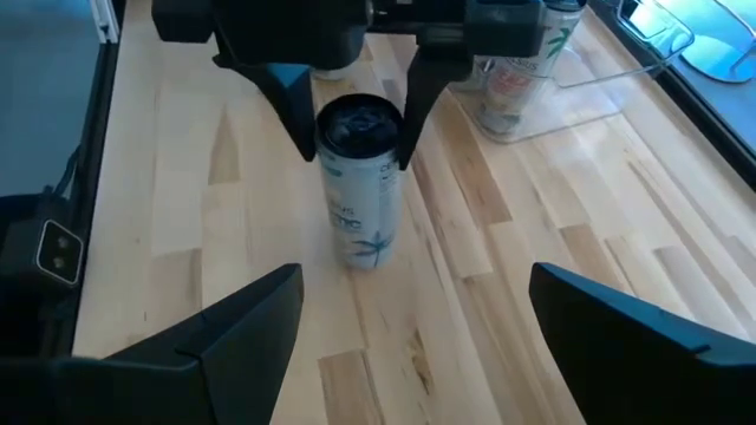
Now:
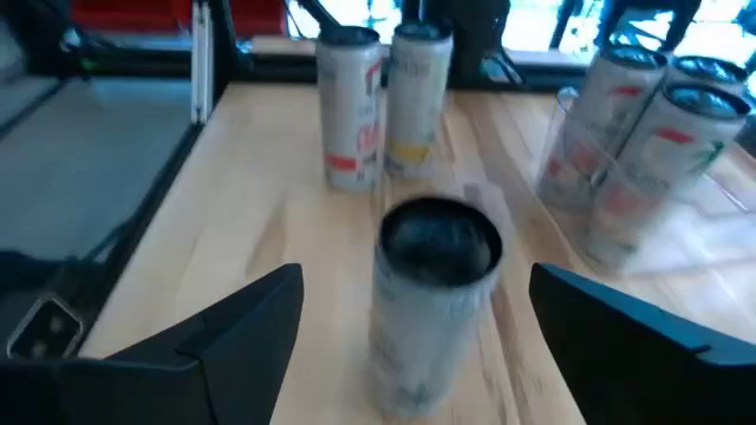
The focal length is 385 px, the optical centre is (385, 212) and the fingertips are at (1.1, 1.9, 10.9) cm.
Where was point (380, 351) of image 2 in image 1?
[343, 213]
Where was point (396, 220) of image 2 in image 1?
[327, 115]
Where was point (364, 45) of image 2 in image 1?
out of view
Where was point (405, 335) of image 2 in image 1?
[358, 195]
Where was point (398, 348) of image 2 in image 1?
[354, 210]
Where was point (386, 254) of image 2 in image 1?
[326, 143]
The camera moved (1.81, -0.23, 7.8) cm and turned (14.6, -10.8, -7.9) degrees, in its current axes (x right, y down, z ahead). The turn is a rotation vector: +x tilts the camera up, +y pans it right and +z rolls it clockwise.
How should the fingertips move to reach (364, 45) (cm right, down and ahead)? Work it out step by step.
In image 1: out of view, so can't triangulate
Estimated depth ≈ 30.9 cm
Right of the camera = (x − centre x) × depth ÷ focal length = (364 − 385) × 30.9 ÷ 385 = -1.7 cm
Down from the camera = (y − centre y) × depth ÷ focal length = (45 − 212) × 30.9 ÷ 385 = -13.4 cm
From the fingertips = (right, down, depth) − fingertips = (-1.7, -13.4, 30.9) − (1.1, 1.9, 10.9) = (-2.8, -15.3, 20.0) cm
Between the fingers? no
